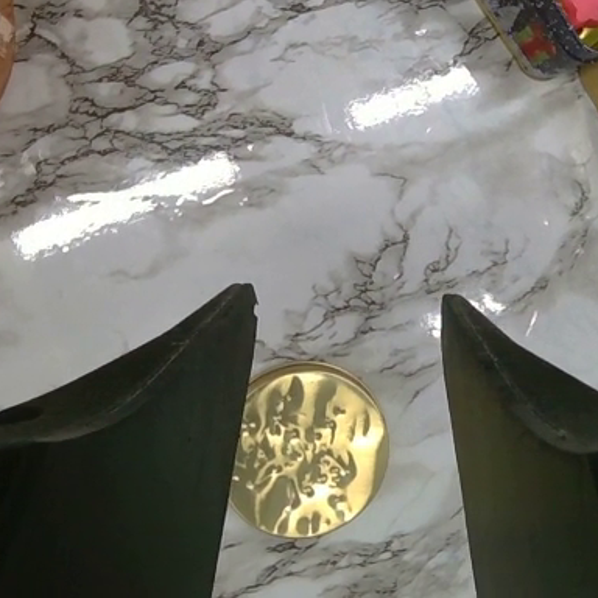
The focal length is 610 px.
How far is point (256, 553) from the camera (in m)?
0.299
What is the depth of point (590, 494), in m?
0.050
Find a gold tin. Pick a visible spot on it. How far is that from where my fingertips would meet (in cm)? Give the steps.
Where the fingertips would meet: pixel (344, 308), depth ≈ 14.9 cm
Gold tin: pixel (312, 453), depth ≈ 29.3 cm
Ahead = object depth - fingertip depth = 29.3 - 14.9 = 14.4 cm
Right of the fingertips ≈ -2.2 cm
Down from the fingertips ≈ 8.8 cm
Distance = √(ahead² + right² + down²) = √(14.4² + (-2.2)² + 8.8²) = 17.0 cm
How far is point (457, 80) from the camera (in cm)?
31.5
